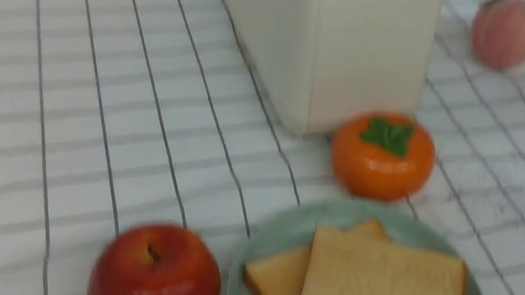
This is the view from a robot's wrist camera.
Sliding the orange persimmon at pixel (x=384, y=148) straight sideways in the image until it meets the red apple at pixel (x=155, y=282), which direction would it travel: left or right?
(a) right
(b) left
b
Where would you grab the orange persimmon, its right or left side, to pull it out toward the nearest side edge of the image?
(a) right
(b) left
a
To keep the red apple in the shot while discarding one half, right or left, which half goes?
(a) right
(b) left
a
